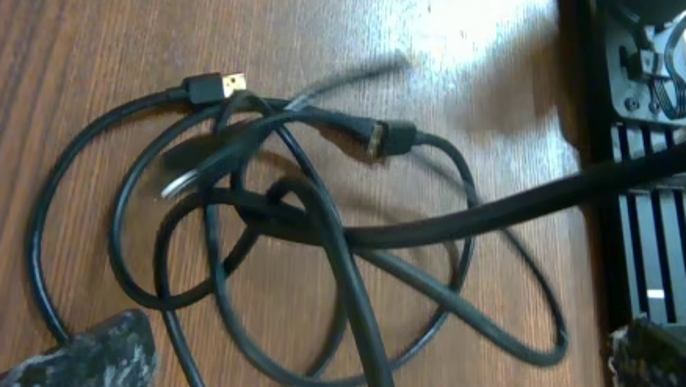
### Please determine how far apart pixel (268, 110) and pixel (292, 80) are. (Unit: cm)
2.5 cm

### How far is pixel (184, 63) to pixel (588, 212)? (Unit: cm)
26.5 cm

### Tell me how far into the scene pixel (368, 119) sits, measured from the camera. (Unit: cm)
30.3 cm

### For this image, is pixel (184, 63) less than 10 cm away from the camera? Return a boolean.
false

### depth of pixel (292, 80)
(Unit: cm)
29.9 cm

